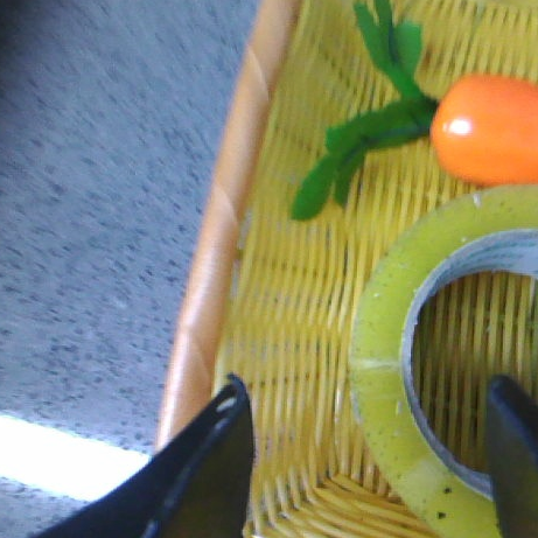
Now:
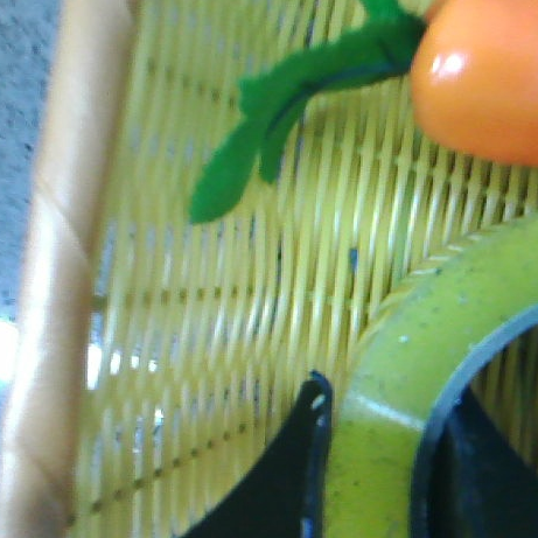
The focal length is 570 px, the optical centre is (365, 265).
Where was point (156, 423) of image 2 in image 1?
[264, 348]
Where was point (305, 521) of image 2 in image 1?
on the gripper
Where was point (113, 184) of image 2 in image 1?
[252, 185]
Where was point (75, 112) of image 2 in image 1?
[237, 142]
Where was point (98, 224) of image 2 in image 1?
[243, 205]
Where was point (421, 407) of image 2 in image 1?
moved
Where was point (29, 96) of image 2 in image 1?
[188, 161]
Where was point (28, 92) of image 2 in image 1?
[188, 159]
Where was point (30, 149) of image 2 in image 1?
[186, 194]
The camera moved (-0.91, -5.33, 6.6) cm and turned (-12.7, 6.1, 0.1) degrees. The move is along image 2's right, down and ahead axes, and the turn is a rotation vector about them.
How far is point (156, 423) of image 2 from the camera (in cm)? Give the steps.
In image 1: (264, 348)
Lens distortion: small
Corrected for the turn = (264, 348) rotated by (12.7, -6.1, -0.1) degrees = (201, 222)
Shift in y = 222 − 423 = -201 px
Pixels from centre = 222 − 265 = -43 px
Depth = (focal length × move down − pixels from centre × move ahead) / shift = (570 × (-5.33) − (-43) × 6.6) / (-201) = (-3038.1 − (-283.8)) / (-201) = -2754.3 / (-201) = 13.7 cm
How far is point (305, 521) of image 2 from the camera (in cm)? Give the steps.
In image 1: it moves with the camera, so can't triangulate
Depth by eye ≈ 8.3 cm
